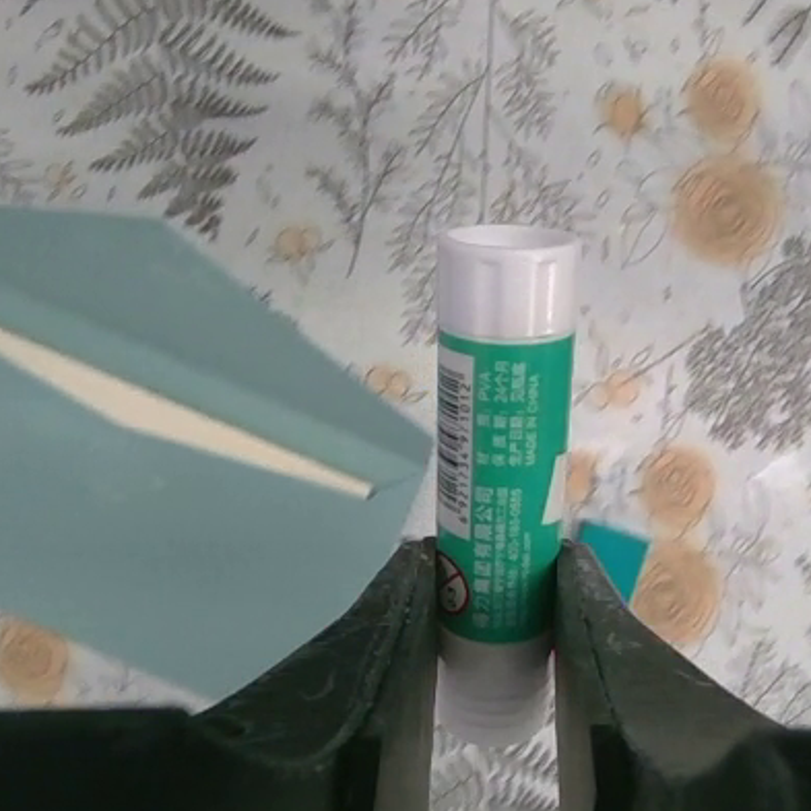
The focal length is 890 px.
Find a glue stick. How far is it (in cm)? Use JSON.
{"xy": [506, 465], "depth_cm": 12.3}
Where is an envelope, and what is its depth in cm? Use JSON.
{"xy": [44, 506], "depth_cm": 32.7}
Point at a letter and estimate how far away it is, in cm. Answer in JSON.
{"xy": [137, 399], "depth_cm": 32.8}
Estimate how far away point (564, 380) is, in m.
0.123
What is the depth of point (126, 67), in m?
0.328
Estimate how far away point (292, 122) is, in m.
0.330
